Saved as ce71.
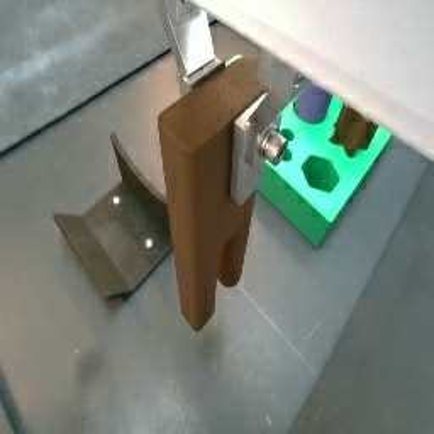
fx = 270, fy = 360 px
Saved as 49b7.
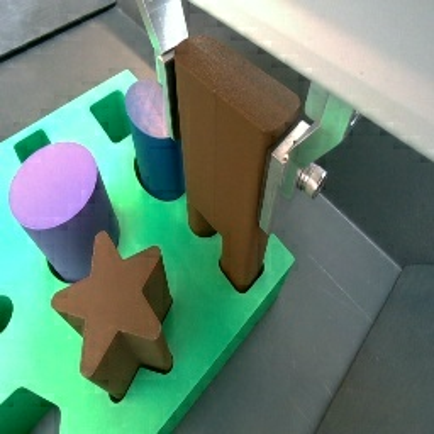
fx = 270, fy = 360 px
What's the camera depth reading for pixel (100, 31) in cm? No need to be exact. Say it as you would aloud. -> forty centimetres
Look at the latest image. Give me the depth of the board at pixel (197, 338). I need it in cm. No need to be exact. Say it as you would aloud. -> sixteen centimetres
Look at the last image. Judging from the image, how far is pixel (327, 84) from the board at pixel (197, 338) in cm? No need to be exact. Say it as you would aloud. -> thirteen centimetres
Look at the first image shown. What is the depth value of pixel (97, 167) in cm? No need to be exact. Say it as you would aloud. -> forty-two centimetres
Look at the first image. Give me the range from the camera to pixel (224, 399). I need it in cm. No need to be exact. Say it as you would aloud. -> twenty-eight centimetres
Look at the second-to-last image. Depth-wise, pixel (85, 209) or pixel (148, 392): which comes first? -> pixel (148, 392)
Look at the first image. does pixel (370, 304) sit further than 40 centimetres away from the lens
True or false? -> false
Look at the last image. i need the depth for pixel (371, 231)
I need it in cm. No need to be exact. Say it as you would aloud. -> twenty-five centimetres
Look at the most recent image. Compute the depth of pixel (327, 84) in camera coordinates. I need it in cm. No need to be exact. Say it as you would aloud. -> seven centimetres
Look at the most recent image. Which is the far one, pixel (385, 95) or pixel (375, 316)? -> pixel (375, 316)
